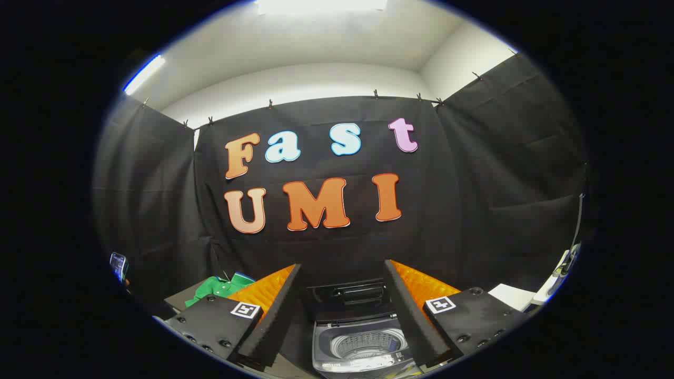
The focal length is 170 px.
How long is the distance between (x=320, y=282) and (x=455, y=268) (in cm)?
101.3

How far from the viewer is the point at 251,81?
1293 millimetres

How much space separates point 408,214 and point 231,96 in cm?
214.4

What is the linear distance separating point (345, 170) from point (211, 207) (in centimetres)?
108.2

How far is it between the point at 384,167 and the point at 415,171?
0.232 metres

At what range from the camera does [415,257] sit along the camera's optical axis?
3.385ft

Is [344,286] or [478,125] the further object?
[478,125]

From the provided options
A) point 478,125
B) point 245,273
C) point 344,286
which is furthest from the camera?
point 245,273

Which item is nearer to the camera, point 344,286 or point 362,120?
point 344,286

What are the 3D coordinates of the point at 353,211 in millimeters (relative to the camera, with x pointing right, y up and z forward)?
(71, -103, 1051)

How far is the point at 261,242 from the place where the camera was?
1048 mm

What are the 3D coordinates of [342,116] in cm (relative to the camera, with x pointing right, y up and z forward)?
(0.5, 67.3, 114.1)

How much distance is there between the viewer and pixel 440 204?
3.496 feet

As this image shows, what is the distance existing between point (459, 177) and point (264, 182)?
1407 millimetres

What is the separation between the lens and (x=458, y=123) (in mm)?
1056

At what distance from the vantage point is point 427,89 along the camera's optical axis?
135.2 cm

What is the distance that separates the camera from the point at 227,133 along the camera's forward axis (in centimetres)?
111.3

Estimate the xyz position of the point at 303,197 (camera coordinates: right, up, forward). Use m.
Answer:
(-0.240, -0.004, 1.046)

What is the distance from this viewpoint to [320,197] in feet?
3.439

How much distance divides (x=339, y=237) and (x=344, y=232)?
1.67 inches

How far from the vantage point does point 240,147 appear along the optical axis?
1.090m

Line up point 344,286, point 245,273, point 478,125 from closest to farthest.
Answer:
point 344,286 → point 478,125 → point 245,273
